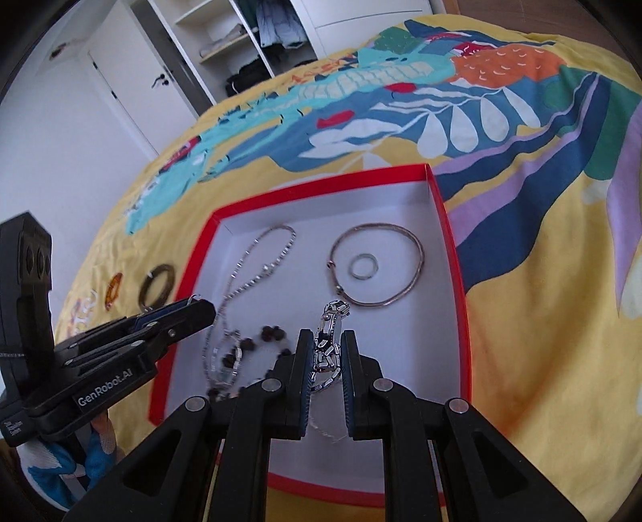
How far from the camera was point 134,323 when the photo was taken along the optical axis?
0.440ft

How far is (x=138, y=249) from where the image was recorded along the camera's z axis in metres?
0.355

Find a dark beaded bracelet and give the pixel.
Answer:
[257, 349]

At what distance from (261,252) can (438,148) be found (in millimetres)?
205

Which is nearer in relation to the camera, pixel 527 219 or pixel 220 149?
pixel 527 219

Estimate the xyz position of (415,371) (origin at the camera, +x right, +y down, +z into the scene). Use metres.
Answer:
(0.051, 0.055, 0.126)

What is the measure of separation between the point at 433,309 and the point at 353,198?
0.354 feet

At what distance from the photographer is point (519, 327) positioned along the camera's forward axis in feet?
0.363

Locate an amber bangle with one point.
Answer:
[114, 290]

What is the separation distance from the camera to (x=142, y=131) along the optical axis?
5.018 feet

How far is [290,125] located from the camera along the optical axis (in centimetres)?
37.0

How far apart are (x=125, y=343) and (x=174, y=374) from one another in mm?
85

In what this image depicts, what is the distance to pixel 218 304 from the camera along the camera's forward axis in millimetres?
208

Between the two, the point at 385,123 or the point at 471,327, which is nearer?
the point at 471,327

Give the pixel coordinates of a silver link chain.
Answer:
[330, 337]

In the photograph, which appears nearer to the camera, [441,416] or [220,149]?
[441,416]

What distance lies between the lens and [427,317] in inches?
5.44

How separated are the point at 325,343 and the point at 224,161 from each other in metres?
0.403

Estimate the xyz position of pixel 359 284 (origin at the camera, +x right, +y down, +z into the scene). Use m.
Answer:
(0.023, 0.007, 0.169)

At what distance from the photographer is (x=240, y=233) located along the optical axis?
24.3 cm
